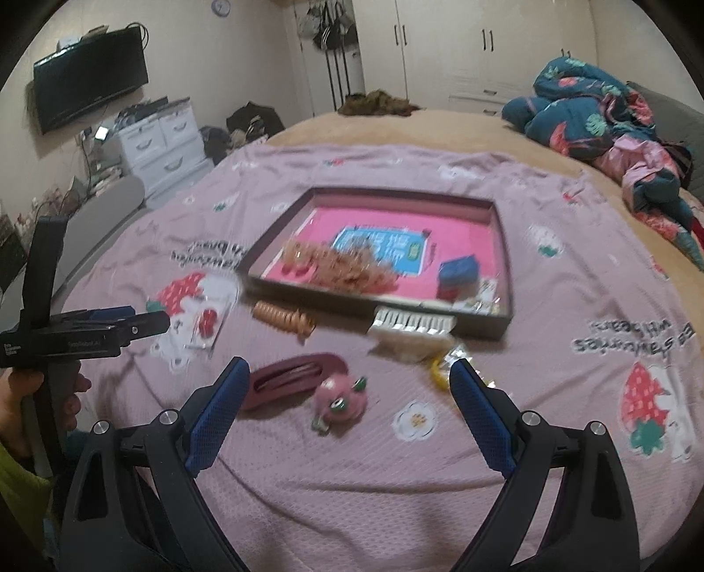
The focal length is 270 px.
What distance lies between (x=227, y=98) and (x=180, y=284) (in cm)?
236.9

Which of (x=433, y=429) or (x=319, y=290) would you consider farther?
(x=319, y=290)

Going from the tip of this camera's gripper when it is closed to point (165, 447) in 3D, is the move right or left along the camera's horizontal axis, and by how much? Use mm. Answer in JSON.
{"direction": "left", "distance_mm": 53}

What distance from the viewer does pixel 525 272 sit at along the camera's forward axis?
284 mm

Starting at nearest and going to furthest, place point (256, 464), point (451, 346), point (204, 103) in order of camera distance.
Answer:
point (256, 464) → point (451, 346) → point (204, 103)

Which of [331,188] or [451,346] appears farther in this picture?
[331,188]

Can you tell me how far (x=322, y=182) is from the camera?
515 mm

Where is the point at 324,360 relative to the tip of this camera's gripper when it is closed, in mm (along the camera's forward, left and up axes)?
(104, 24, -27)

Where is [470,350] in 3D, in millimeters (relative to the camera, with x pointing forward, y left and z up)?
(232, -113, -57)

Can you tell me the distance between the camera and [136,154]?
93.2cm

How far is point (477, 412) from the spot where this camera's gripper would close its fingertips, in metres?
0.065

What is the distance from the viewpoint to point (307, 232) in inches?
15.94

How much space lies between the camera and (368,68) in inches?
76.01

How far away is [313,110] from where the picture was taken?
2924mm

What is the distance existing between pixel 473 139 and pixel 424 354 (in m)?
0.903

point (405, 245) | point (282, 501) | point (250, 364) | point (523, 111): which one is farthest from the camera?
point (523, 111)

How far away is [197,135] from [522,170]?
1702mm

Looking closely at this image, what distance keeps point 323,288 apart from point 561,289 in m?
0.287

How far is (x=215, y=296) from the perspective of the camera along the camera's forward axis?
327mm

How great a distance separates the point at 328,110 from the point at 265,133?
56.01 inches

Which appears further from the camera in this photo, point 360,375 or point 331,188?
point 331,188

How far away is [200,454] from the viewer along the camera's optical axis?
63 millimetres

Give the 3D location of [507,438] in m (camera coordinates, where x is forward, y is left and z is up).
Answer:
(0.062, -0.048, -0.045)

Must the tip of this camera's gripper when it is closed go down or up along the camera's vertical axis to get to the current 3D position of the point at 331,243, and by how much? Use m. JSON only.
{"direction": "up", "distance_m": 0.101}

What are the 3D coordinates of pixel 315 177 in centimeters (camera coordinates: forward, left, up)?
(53.1, 7.2, 23.4)

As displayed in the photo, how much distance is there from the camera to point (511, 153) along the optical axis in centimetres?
66.8

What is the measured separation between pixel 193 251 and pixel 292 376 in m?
0.323
